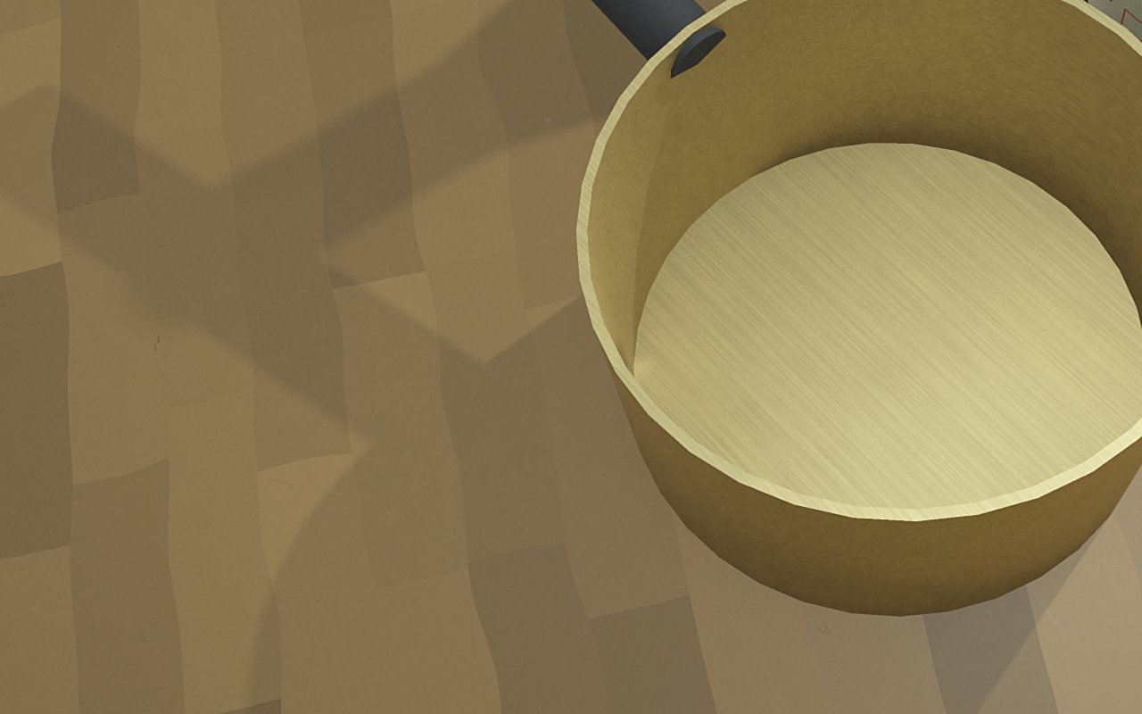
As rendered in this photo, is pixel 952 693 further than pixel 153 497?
No

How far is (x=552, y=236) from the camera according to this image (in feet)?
1.782

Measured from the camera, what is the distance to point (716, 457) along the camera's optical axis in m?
0.400

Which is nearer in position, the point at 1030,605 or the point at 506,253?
the point at 1030,605

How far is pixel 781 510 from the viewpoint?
0.401 m

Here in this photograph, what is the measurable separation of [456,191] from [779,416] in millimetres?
142

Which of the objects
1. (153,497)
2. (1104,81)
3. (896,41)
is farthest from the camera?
(153,497)

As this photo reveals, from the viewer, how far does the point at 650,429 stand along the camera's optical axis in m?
0.422

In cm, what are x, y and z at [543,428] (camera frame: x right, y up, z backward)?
(-0.9, -2.3, -51.4)

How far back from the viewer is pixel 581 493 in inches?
19.79

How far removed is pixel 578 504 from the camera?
501 mm

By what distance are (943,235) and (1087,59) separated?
0.273 feet

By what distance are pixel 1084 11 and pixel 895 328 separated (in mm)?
116

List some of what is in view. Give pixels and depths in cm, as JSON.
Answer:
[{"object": "pot", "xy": [875, 286], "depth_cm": 51.3}]

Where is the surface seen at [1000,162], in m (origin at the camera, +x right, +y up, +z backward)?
(0.141, 0.064, -0.523)

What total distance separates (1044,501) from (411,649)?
0.200 m

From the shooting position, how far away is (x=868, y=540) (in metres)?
0.404

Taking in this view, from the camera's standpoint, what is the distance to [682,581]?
0.486 m
